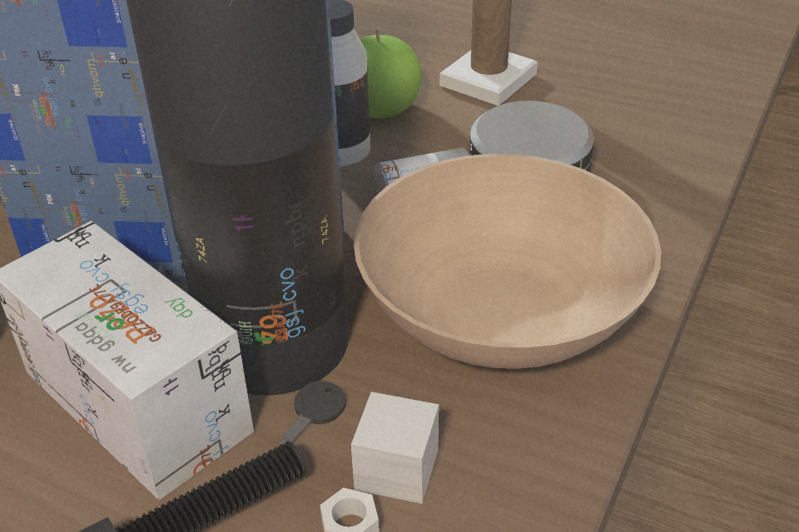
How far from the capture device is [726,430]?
66.02 inches

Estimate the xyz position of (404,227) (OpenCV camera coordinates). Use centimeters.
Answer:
(0.3, -2.4, 62.3)

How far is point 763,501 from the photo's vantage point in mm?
1567

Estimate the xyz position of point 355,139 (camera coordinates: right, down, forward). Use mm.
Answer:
(-31, -90, 719)

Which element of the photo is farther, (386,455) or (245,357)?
(245,357)

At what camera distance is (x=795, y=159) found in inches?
89.26

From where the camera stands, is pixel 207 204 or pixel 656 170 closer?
pixel 207 204

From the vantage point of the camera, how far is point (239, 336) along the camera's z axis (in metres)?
0.53

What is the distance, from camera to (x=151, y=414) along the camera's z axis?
474 mm

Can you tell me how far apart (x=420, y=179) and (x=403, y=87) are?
14.0 cm

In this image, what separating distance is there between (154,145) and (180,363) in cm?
15.1

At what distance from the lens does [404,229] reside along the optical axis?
0.62 metres

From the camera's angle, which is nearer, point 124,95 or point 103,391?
point 103,391

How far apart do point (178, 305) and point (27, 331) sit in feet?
0.30

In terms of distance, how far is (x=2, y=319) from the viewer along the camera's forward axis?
612 millimetres

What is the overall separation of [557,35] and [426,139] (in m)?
0.20

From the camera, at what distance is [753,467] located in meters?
1.62
